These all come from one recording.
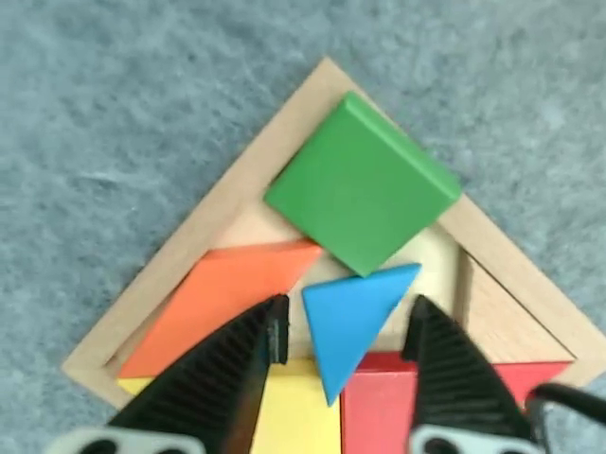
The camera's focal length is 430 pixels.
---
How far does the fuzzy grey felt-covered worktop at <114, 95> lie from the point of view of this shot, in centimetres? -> 10.9cm
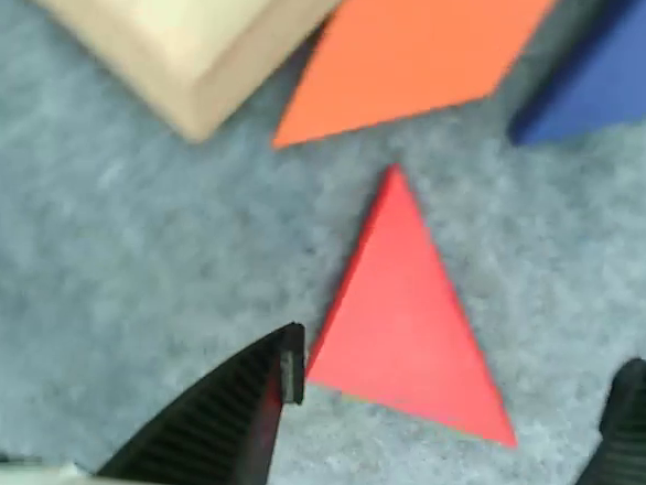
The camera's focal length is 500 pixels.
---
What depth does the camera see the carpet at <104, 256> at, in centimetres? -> 14.2cm
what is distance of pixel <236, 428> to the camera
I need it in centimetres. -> 9.0cm
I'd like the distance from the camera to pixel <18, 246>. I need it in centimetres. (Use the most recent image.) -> 14.3cm
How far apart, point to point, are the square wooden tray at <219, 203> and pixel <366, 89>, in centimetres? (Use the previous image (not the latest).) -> 4.8cm
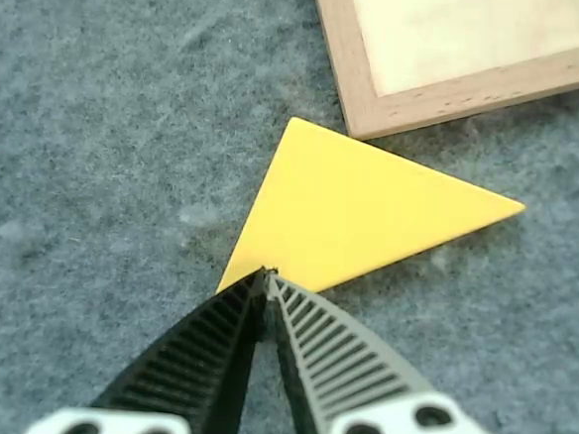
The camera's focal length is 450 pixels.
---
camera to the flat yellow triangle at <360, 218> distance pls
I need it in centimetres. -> 11.9cm
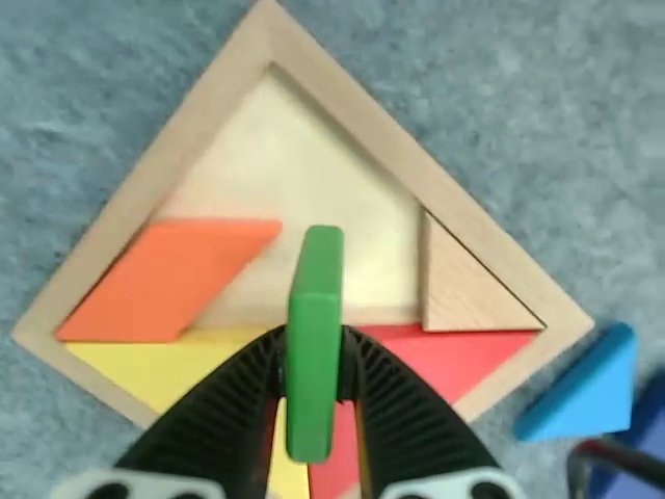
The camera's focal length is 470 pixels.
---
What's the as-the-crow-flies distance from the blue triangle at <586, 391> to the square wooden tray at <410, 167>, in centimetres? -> 8.8cm
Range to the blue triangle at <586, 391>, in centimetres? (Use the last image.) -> 14.2cm
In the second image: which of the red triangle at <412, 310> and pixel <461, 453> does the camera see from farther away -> pixel <461, 453>
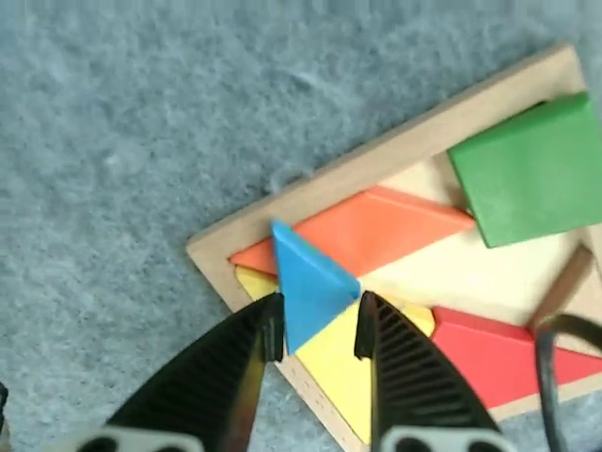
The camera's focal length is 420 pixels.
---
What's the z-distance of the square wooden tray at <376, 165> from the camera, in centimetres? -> 11.9cm
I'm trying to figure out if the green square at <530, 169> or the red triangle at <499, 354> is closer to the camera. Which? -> the green square
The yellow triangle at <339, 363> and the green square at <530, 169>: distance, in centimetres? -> 8.9cm
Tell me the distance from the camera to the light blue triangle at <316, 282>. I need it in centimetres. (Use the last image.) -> 12.1cm
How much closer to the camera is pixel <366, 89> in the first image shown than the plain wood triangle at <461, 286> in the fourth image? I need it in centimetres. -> 2.1cm
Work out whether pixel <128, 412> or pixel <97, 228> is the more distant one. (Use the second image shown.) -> pixel <128, 412>
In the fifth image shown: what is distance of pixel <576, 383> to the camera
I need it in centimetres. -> 15.2cm
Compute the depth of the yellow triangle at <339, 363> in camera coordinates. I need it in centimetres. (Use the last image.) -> 15.1cm
